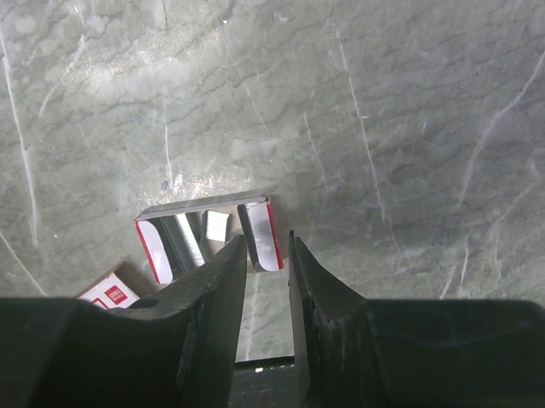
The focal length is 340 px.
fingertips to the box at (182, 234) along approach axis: 18 mm.
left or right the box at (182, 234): Left.
